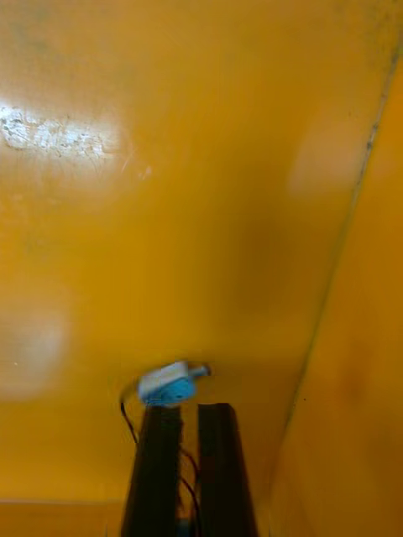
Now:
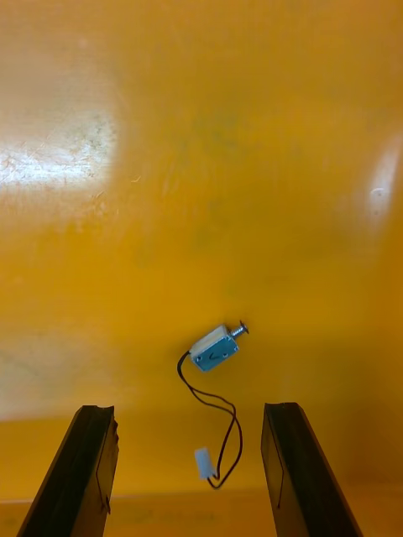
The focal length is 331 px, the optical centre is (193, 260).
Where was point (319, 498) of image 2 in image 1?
on the gripper
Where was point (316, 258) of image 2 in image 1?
[146, 222]
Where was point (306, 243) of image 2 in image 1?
[134, 200]
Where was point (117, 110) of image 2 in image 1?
out of view
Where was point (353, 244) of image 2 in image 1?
[197, 211]
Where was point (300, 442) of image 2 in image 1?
on the gripper
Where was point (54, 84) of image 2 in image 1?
out of view
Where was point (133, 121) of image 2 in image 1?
out of view
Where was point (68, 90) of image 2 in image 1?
out of view
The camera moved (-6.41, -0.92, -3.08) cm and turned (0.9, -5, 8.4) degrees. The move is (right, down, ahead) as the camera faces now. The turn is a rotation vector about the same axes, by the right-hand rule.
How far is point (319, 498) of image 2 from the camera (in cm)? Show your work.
Same point in image 1: it moves with the camera, so can't triangulate
Depth: about 6.8 cm
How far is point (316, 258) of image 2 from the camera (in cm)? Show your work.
Same point in image 1: (146, 222)
Lens distortion: small
With the camera's turn undone = (146, 222) rotated by (-0.9, 5, -8.4) degrees = (171, 233)
Parallax in x = 171 - 316 = -145 px
Pixels from centre = 171 - 193 = -22 px
Depth = (focal length * move right - pixels from centre * move ahead) / parallax = (331 * (-6.41) - (-22) * (-3.08)) / (-145) = (-2121.71 - 67.76) / (-145) = -2189.47 / (-145) = 15.1 cm
